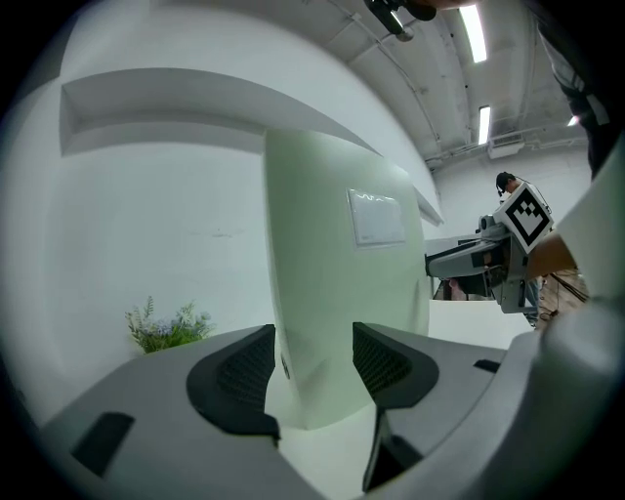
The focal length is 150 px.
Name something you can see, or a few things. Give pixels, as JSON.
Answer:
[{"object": "pale label", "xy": [376, 216]}]

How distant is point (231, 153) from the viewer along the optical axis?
0.38m

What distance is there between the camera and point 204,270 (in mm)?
317

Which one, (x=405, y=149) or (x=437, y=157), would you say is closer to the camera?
(x=405, y=149)

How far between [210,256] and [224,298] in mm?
114

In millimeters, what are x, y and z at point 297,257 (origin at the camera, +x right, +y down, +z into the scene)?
(-12, 5, 110)

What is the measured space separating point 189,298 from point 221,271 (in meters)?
0.10

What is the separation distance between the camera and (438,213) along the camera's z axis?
7.983 ft

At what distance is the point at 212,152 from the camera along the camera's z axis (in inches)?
13.53

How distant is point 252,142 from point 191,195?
284 millimetres

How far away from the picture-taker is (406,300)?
0.430 feet

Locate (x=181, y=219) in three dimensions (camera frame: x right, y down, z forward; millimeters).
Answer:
(-331, -78, 291)

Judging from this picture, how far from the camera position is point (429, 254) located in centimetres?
110.8

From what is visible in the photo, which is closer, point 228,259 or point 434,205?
point 228,259

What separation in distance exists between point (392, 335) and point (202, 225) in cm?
43.1

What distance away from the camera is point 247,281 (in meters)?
0.38

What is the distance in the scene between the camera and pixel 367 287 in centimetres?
11.7

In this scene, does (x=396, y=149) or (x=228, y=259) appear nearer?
(x=228, y=259)
